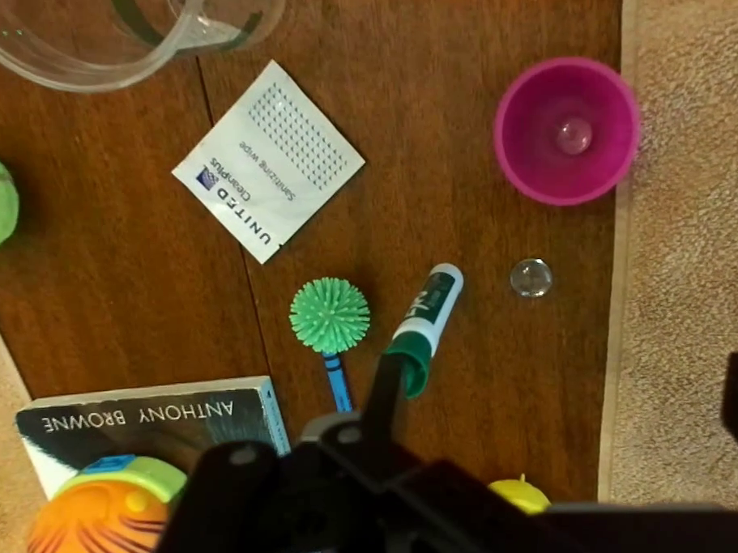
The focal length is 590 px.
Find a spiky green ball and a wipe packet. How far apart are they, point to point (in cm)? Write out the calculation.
Spiky green ball: at (330, 315), depth ≈ 28.8 cm
Wipe packet: at (270, 161), depth ≈ 29.5 cm
Offset across the image ≈ 8.2 cm
Depth offset = 29.5 - 28.8 = 0.7 cm
Total distance = √(offset across the image² + depth offset²) = √(8.2² + 0.7²) = 8.2 cm
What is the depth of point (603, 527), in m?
0.092
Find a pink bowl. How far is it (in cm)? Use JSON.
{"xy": [522, 133], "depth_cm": 26.6}
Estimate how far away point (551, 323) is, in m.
0.307
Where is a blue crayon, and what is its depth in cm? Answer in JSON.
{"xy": [336, 383], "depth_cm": 32.7}
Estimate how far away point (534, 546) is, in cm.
7.8
